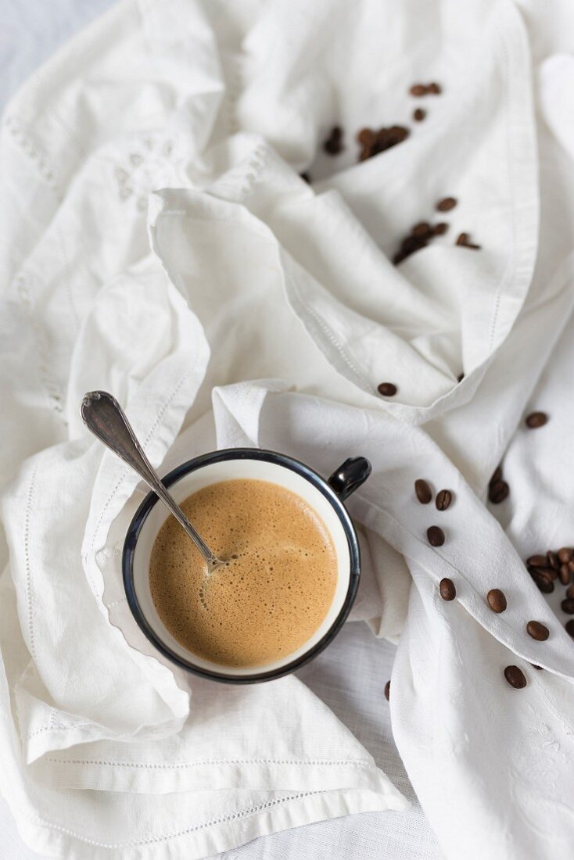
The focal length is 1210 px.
Operator: the coffee cup broader than 4 cm
(A) Yes (B) No
Robot: (A)
Operator: i wonder if the blue rim of mug is wider than 4 cm
(A) Yes (B) No
Robot: (A)
Operator: Estimate, in the real 3D scene, the distance from the blue rim of mug at (x=220, y=458) to the metal spoon at (x=135, y=456).
(A) 1.5 cm (B) 3.2 cm
Robot: (B)
